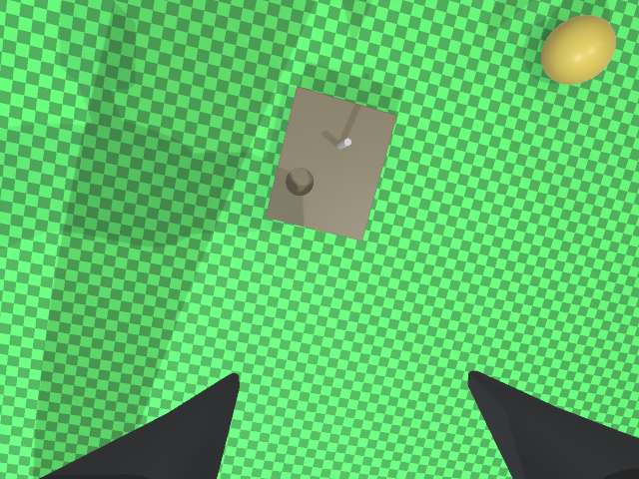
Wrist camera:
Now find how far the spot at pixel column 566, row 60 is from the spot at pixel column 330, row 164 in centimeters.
16.8
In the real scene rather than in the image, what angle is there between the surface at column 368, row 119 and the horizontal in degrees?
0
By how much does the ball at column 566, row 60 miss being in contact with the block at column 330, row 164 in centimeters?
11.1
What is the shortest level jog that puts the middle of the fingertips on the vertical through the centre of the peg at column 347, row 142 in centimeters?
8.1
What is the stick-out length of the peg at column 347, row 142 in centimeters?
3.3
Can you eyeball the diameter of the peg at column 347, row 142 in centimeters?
0.4
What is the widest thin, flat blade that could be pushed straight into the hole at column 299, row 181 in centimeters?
1.9
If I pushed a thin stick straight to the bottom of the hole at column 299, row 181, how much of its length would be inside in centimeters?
0.9
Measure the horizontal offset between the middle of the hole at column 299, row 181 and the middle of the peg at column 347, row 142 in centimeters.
3.6
